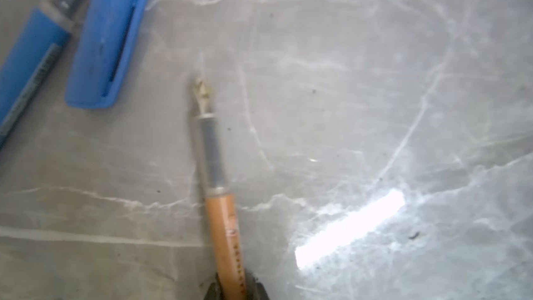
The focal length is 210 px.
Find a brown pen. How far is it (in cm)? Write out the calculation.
Location: (218, 197)
Endpoints: (209, 226), (237, 221)
Size in pixels = √((237 − 209)² + (226 − 221)²) = 28 px
Physical size ≈ 1.2 cm
Depth = focal length × physical size ÷ size in pixels = 210 × 1.2 ÷ 28 = 9.0 cm
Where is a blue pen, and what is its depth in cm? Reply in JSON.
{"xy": [33, 56], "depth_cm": 8.2}
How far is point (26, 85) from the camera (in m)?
0.085
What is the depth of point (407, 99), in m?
0.090
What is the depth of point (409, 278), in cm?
9.7
